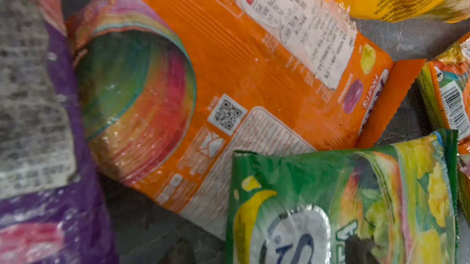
Q1. Pushing the orange packet at <219, 61> over toward the green packet at <303, 200>: left or right, camera view?
A1. Right

Q2. Along the camera's left-right direction, which way would the green packet at <303, 200> have to move to get farther from the orange packet at <219, 61>: left or right?
A2. Right

